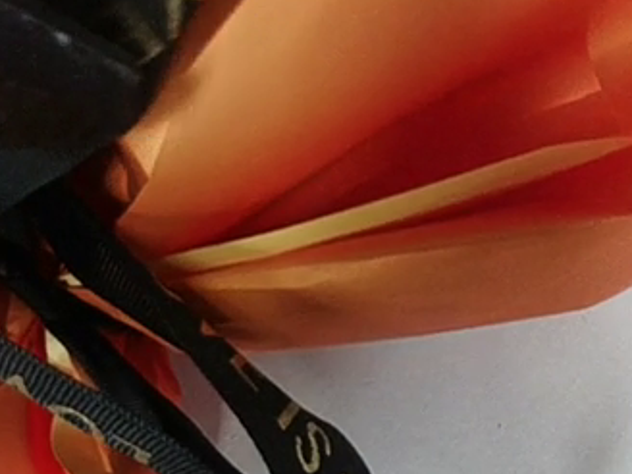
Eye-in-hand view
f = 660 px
Need the farther of the spot at pixel (x=24, y=446) and the spot at pixel (x=607, y=395) from the camera.
The spot at pixel (x=607, y=395)
How far would I have to move to get from the spot at pixel (x=395, y=122) to the spot at pixel (x=509, y=52) in a straight line?
0.023m
i need the depth for the spot at pixel (x=509, y=52)
0.106m
I'd like the distance from the camera to the spot at pixel (x=395, y=122).
0.108m
how far away is the spot at pixel (x=403, y=143) from the camera in this shot
0.109m
Does the gap between the lens and the spot at pixel (x=95, y=280) exceed 0.15m? Write 1 for yes and 0 for no.
0
Can you measure the spot at pixel (x=607, y=395) to the spot at pixel (x=24, y=446)?
0.146m
